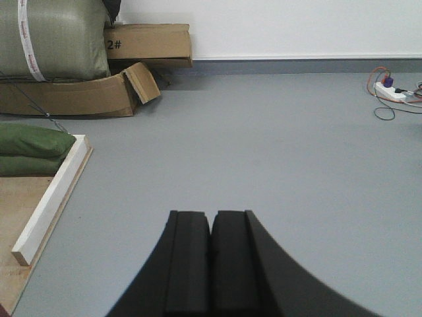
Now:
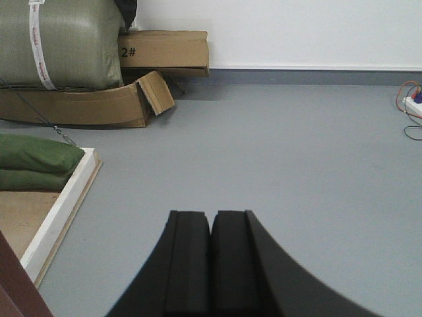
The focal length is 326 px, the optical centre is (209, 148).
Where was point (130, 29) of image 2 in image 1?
[115, 23]
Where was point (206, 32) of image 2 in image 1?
[187, 25]
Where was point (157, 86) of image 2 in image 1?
[142, 76]
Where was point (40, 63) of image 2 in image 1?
[29, 55]
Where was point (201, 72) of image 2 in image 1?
[184, 63]
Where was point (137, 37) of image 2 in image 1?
[122, 30]
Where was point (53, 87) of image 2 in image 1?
[43, 78]
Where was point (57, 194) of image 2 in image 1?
[51, 178]
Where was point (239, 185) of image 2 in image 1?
[223, 165]
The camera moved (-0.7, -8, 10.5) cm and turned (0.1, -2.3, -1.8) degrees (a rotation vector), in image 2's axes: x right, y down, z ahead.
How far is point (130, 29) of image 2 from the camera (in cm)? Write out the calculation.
Same point in image 1: (115, 23)
Lens distortion: small
Corrected for the turn = (115, 23) rotated by (-0.1, 2.3, 1.8) degrees = (133, 22)
Disparity in y = 22 − 29 = -7 px, too small to triangulate
Depth ≈ 208.9 cm
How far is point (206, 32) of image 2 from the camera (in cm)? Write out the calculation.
Same point in image 1: (187, 25)
Lens distortion: small
Corrected for the turn = (187, 25) rotated by (-0.1, 2.3, 1.8) degrees = (204, 25)
Disparity in y = 25 − 32 = -7 px, too small to triangulate
Depth ≈ 198.9 cm
